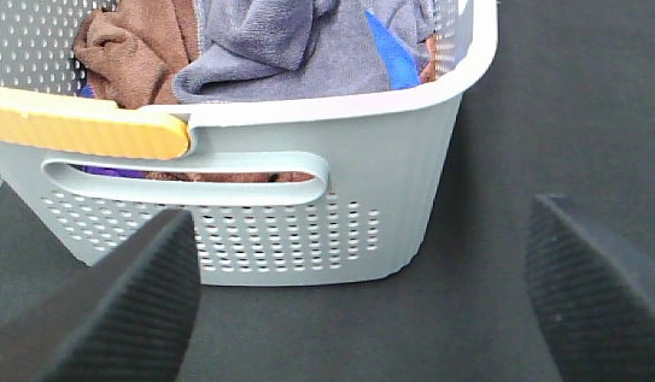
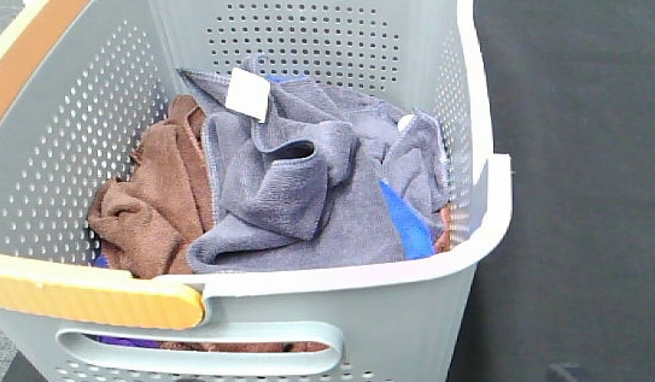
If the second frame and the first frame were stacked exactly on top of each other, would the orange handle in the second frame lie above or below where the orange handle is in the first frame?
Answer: Below
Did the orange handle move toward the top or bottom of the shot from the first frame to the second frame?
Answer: Bottom
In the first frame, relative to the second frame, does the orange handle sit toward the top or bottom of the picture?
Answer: Top
